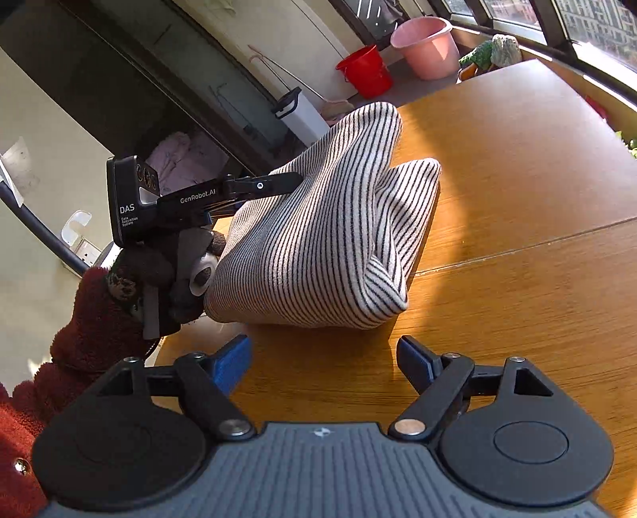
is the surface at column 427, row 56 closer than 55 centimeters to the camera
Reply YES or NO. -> NO
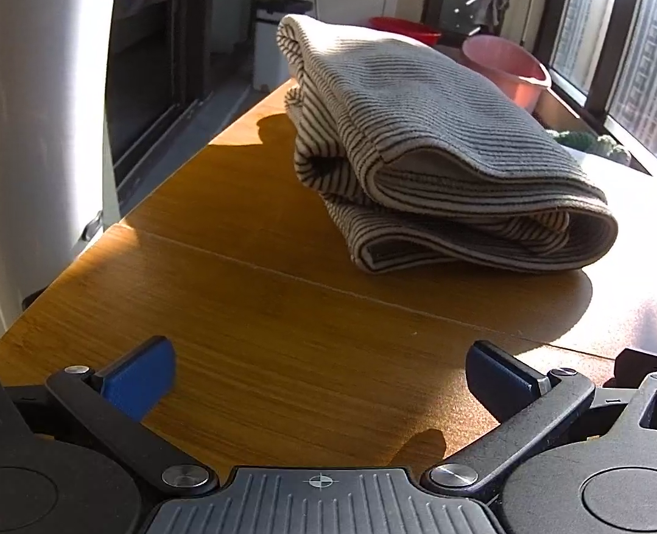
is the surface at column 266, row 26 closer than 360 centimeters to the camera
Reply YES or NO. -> YES
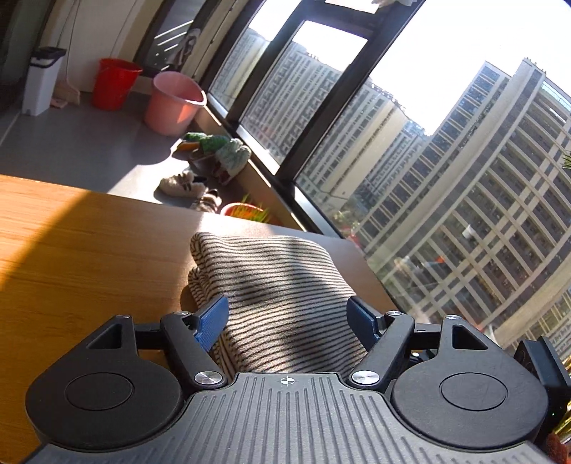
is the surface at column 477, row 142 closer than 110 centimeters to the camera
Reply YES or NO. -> YES
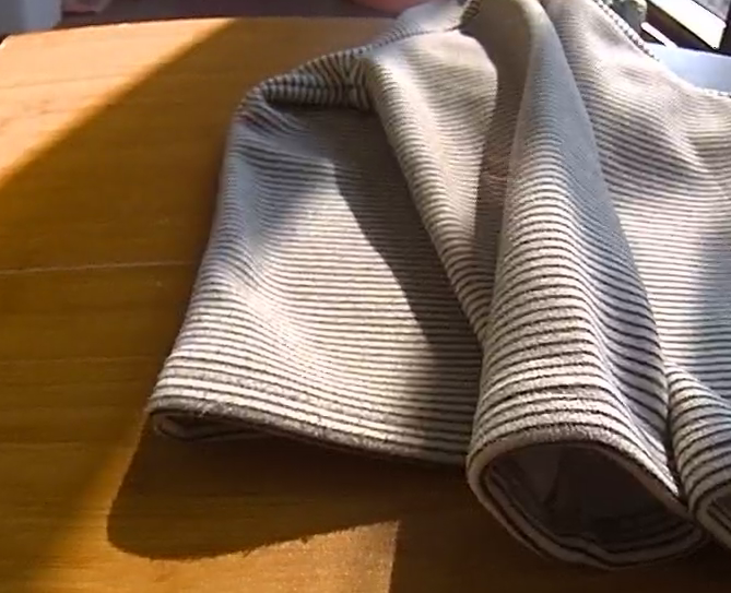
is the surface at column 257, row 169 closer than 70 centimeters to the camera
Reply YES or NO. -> YES
